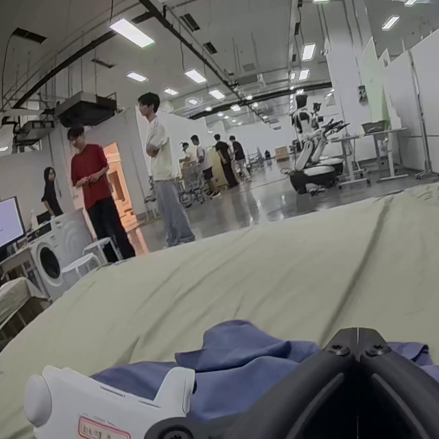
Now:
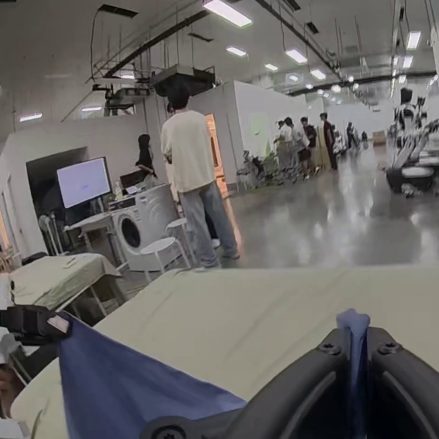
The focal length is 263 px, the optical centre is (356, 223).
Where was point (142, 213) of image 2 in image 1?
[59, 238]
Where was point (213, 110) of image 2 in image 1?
[116, 139]
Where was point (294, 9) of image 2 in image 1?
[194, 28]
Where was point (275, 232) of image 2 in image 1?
hidden
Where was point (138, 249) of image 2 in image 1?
[58, 278]
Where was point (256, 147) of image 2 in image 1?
[161, 173]
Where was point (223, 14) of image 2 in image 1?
[128, 35]
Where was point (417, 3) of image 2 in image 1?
[311, 16]
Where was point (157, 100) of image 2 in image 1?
[61, 132]
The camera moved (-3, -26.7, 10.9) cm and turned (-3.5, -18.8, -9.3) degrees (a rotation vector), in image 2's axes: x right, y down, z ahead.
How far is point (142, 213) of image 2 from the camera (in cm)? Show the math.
Match in image 1: (59, 238)
Lens distortion: too large to triangulate
Depth by eye ≈ 209.8 cm
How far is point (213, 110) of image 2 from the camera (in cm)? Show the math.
Match in image 1: (116, 139)
Lens distortion: too large to triangulate
Depth by eye ≈ 634.7 cm
